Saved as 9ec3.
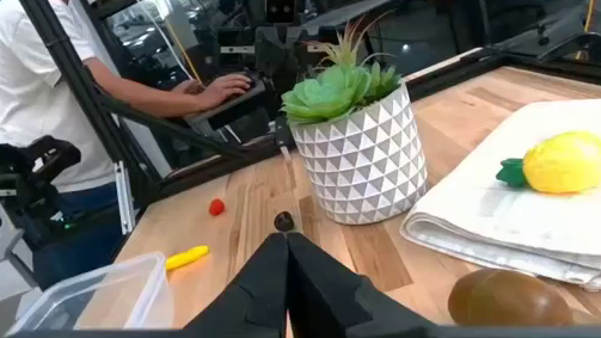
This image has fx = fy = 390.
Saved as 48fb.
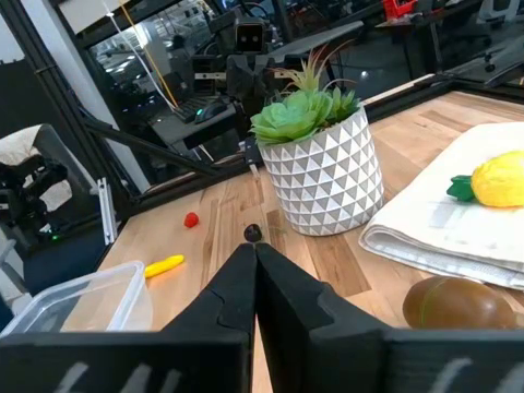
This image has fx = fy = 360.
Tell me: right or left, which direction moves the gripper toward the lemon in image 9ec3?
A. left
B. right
B
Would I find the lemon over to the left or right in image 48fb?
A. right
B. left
A
